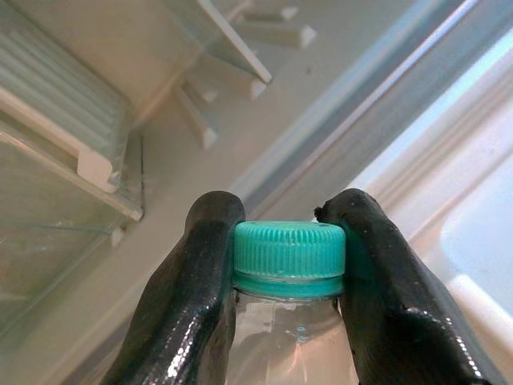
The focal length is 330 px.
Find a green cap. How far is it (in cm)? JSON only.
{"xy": [285, 260], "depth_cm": 7.2}
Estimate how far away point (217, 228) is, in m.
0.07
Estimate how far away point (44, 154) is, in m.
0.24
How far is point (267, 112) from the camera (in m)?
0.23
